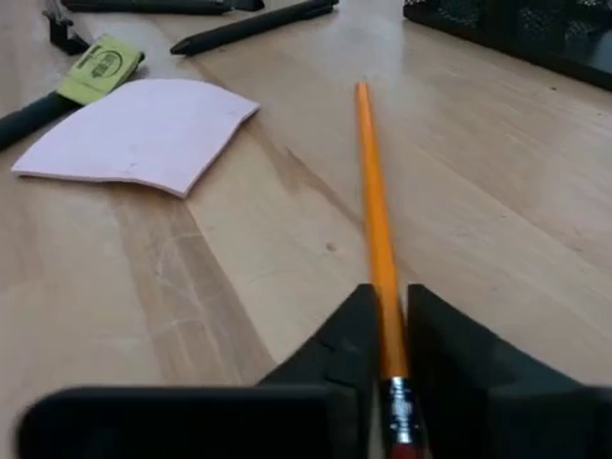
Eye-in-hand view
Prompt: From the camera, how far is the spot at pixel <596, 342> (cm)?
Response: I'd estimate 7.6cm.

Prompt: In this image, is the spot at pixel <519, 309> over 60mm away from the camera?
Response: Yes

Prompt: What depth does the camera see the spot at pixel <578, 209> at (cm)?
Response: It's about 10.2cm away.

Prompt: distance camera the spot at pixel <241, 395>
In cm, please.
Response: I'd estimate 3.3cm.

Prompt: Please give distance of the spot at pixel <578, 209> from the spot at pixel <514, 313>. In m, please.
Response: approx 0.041m

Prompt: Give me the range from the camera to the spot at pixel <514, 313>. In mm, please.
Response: About 82mm from the camera.

